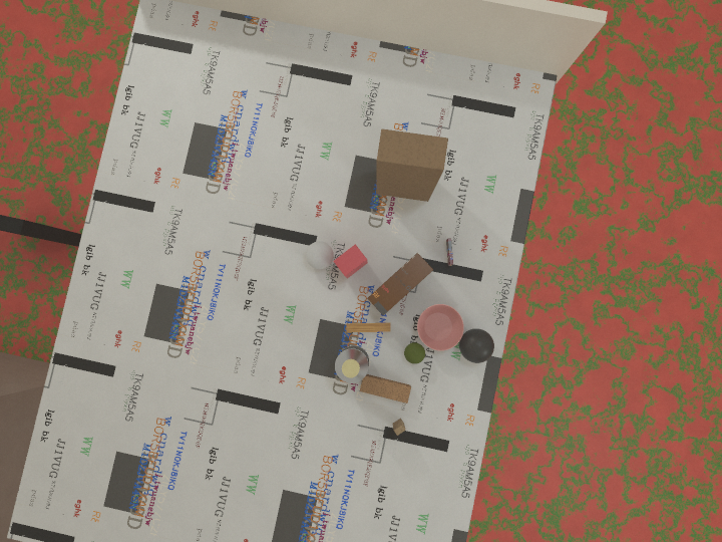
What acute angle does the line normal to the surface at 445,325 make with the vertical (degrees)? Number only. 1
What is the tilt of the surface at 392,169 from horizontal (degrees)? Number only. 90
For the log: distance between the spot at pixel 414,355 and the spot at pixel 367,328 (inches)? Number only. 4.1
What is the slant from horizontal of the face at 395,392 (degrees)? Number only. 0
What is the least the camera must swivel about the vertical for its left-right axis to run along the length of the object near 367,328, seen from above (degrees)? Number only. 1
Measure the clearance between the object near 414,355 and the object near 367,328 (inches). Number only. 1.6
